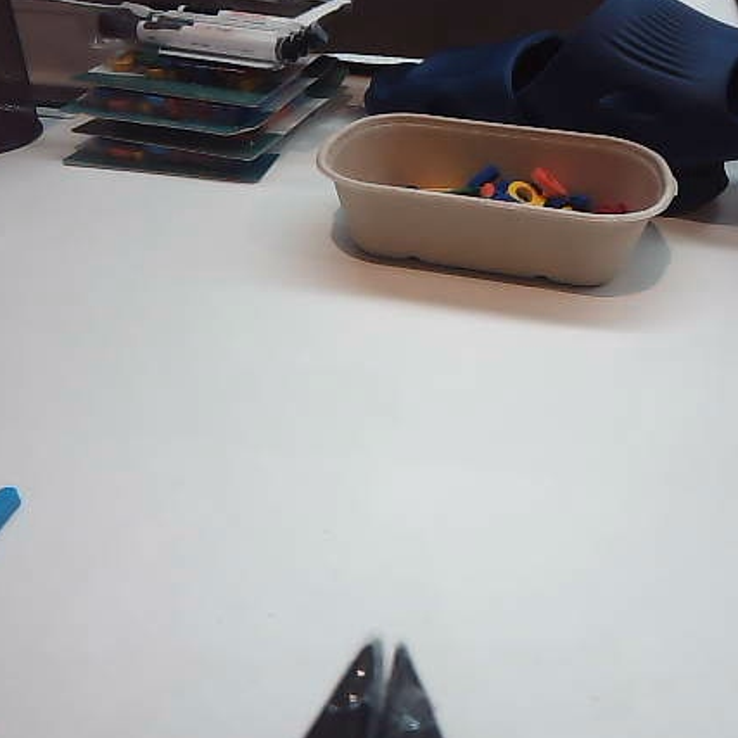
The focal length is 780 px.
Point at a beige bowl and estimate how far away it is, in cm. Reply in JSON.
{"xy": [381, 156], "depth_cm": 47.5}
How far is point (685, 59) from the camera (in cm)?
45.6
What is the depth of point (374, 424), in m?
0.319
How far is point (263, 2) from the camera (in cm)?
56.7
